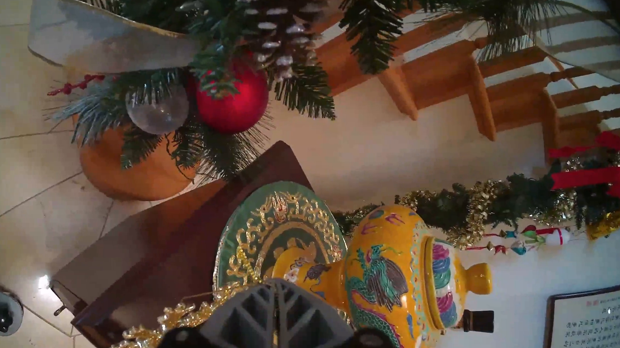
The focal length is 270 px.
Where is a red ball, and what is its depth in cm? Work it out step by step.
Pixel: (233, 113)
Endpoints: (202, 121), (266, 79)
Apparent span = √((266 − 202)² + (121 − 79)²) = 77 px
True span ≈ 7.2 cm
Distance = focal length × true span / apparent span = 270 × 7.2 / 77 = 25.2 cm
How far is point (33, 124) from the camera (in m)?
0.653
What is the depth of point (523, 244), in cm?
69.8
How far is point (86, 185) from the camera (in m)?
0.753
